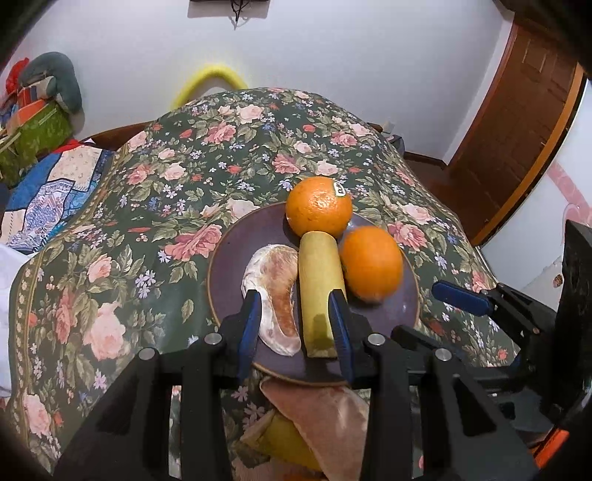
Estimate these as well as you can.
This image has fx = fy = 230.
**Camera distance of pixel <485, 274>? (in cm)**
27.2 cm

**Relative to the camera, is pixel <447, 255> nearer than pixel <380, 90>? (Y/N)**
Y

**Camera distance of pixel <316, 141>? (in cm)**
41.9 cm

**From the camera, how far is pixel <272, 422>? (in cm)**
10.5 cm

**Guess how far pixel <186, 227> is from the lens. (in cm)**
23.4 cm

